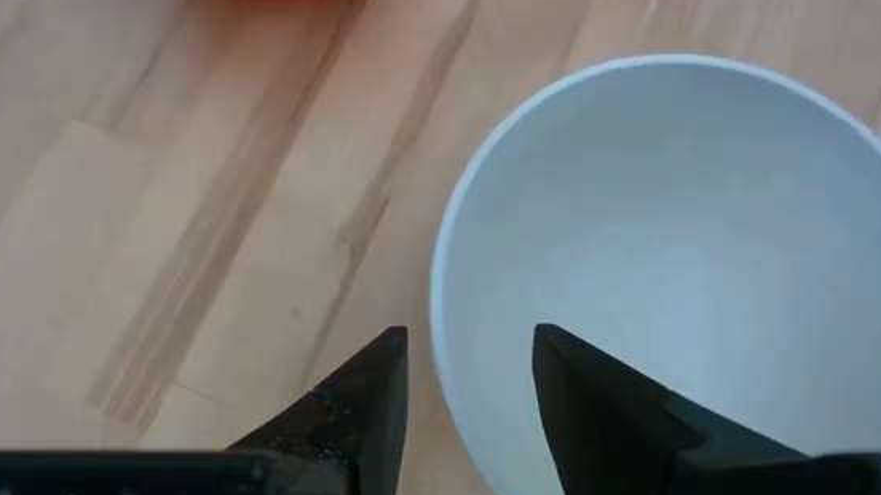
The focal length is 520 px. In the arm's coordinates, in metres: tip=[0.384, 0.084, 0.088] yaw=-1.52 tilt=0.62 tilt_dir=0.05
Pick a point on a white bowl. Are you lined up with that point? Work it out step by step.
White bowl: at (683, 214)
Going straight down, the gripper lands at: (459, 351)
Offset right in the picture ≈ 0.088 m
Offset up in the picture ≈ 0.054 m
Picture right, in the arm's axes = (cos(yaw), sin(yaw)) = (cos(-1.52), sin(-1.52)) = (0.051, -0.999)
Picture up, in the arm's axes = (-sin(yaw), cos(yaw)) = (0.999, 0.051)
Move = offset right * picture right + offset up * picture up = 0.088 * (0.051, -0.999) + 0.054 * (0.999, 0.051) = (0.058, -0.085) m
New position = tip + move = (0.384, 0.084) + (0.058, -0.085) = (0.442, -0.001) m
Length of the move = sqrt(0.058^2 + (-0.085)^2) = 0.103 m
Lined up (within 0.02 m)? 0.103 >= 0.02, so no
